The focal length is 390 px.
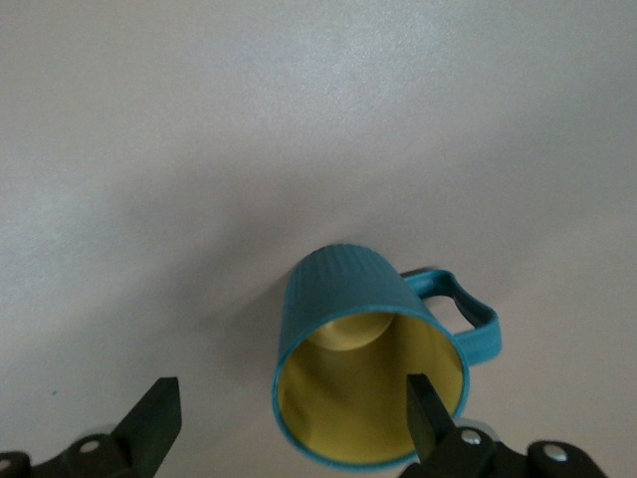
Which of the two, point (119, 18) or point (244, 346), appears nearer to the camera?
point (119, 18)

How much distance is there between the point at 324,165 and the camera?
229mm

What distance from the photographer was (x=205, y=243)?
0.780ft

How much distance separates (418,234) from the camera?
0.805ft

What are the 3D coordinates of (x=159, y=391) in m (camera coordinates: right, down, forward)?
(-0.057, 0.053, 0.135)

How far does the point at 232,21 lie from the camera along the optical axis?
0.204 meters

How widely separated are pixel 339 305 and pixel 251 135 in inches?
4.53

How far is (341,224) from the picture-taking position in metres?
0.240

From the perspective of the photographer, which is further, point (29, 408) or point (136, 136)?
point (29, 408)

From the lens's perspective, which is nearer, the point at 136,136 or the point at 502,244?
the point at 136,136

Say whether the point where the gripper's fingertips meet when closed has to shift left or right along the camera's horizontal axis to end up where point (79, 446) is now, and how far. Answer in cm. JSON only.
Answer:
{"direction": "left", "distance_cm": 5.4}

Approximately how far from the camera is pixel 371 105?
221 mm

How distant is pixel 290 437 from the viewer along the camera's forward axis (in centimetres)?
16.6

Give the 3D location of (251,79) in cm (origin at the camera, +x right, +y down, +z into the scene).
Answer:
(-3.9, -8.9, 21.3)

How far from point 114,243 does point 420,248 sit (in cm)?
19.1

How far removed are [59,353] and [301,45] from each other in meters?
0.247

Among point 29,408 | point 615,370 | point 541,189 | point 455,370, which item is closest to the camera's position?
point 455,370

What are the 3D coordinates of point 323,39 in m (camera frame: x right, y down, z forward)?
(0.002, -0.110, 0.209)

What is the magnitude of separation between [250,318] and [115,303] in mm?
86

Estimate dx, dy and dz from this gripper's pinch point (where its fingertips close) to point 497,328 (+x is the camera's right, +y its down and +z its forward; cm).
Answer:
(9.2, -1.9, 1.3)

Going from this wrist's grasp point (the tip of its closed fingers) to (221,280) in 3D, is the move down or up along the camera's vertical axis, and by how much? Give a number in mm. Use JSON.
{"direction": "up", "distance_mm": 34}

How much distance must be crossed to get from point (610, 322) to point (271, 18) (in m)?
0.303

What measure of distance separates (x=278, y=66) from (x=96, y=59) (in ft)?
0.319

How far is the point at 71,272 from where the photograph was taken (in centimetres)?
23.7

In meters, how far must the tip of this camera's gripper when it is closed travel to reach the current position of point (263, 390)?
0.121

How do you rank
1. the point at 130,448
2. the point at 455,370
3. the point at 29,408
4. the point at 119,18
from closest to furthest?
the point at 130,448 → the point at 455,370 → the point at 119,18 → the point at 29,408

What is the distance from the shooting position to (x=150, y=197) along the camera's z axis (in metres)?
0.228
